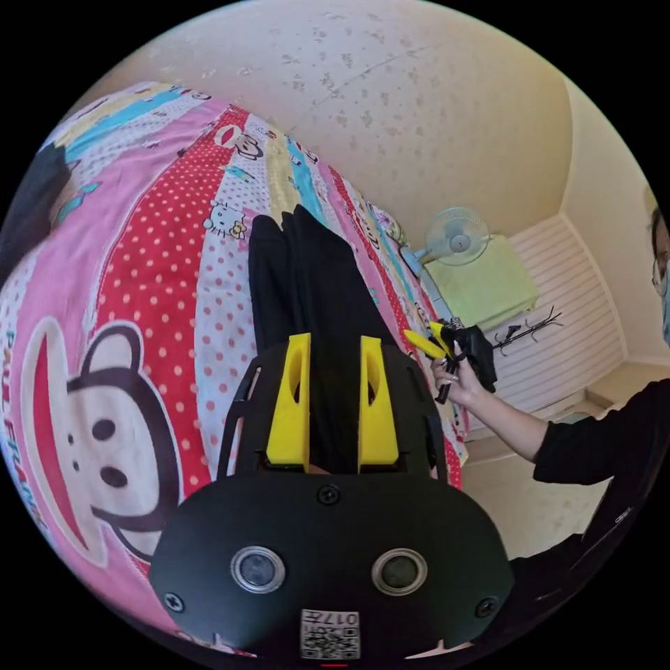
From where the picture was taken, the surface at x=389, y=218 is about 43.0in away.
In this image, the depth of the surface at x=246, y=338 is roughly 7.5in.
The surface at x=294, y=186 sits 17.0in from the camera.
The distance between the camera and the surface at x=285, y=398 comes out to 3.2in.
